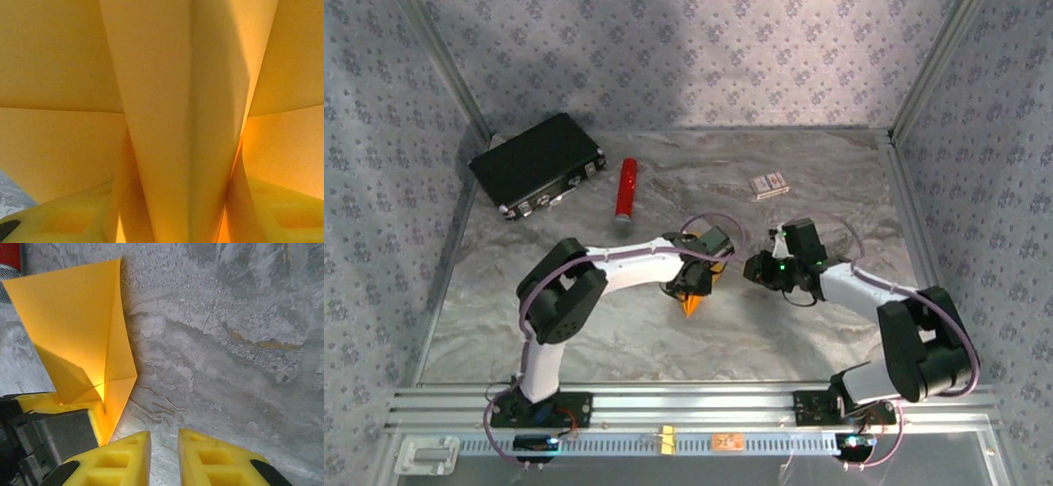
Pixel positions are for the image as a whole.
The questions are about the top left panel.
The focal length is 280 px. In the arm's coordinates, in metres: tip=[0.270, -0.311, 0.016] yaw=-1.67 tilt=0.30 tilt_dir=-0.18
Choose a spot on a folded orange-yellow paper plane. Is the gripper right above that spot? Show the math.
Folded orange-yellow paper plane: at (181, 57)
Where the gripper would land: (181, 191)
Offset right in the picture ≈ -0.001 m
Offset up in the picture ≈ 0.046 m
Picture right, in the arm's axes = (cos(yaw), sin(yaw)) = (cos(-1.67), sin(-1.67)) = (-0.099, -0.995)
Picture up, in the arm's axes = (-sin(yaw), cos(yaw)) = (0.995, -0.099)
Move = offset right × picture right + offset up × picture up = -0.001 × (-0.099, -0.995) + 0.046 × (0.995, -0.099) = (0.046, -0.004) m
Goal = tip + move = (0.270, -0.311) + (0.046, -0.004) = (0.316, -0.315) m
Length of the move = √(0.046² + (-0.004)²) = 0.046 m
Lined up (within 0.02 m)? 0.046 ≥ 0.02, so no
